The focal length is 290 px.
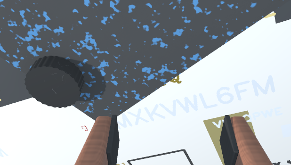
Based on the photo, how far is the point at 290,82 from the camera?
220mm

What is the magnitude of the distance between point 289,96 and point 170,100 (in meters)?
0.095

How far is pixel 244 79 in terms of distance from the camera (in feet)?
0.727

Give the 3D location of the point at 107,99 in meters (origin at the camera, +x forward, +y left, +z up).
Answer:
(0.248, 0.032, -0.014)

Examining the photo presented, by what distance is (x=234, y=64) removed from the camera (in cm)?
21.4

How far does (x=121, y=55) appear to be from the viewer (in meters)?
0.217

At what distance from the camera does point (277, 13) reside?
0.185m

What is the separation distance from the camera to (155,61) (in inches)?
8.58

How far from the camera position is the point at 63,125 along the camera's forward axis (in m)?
0.275

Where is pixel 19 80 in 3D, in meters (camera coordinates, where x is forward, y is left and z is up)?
(0.243, 0.103, 0.002)

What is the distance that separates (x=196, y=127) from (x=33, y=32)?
15.5 centimetres

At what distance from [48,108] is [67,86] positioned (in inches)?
1.98

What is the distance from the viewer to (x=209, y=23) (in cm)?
19.4

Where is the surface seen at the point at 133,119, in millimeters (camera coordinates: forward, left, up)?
(262, 11, -33)

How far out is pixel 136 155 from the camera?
0.295 meters
